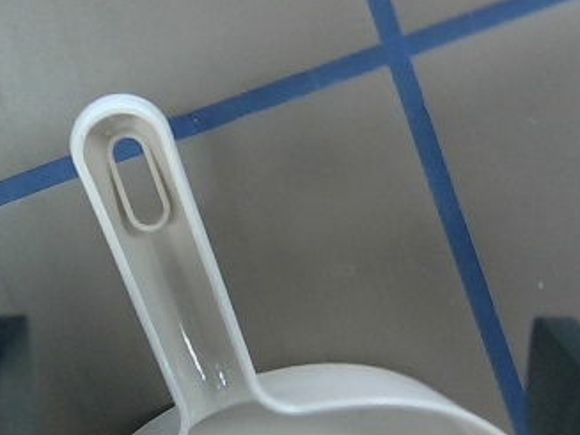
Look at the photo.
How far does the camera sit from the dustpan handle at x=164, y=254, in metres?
approximately 0.352 m

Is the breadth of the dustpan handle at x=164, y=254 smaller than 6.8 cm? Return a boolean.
true

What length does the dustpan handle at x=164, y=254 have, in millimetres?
approximately 143 mm

